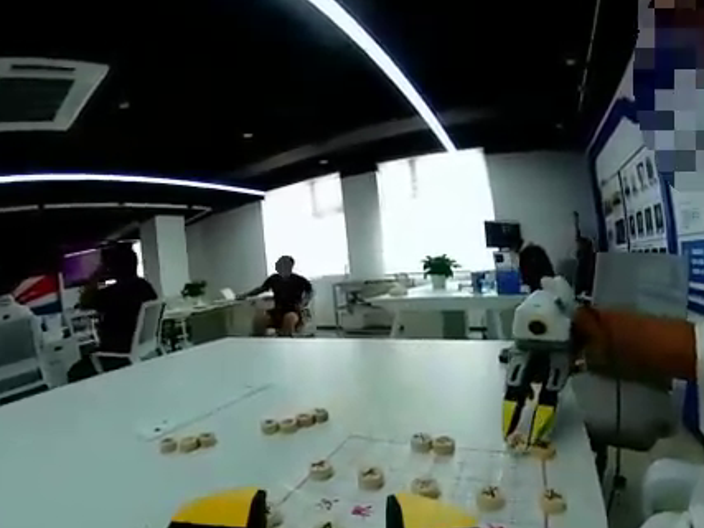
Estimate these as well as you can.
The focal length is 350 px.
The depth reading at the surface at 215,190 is 19 feet.
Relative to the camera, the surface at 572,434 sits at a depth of 1 foot.
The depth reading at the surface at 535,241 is 14 feet.
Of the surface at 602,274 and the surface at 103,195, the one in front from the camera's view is the surface at 602,274.
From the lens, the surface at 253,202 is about 20 feet away.
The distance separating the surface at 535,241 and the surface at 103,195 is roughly 21 feet.
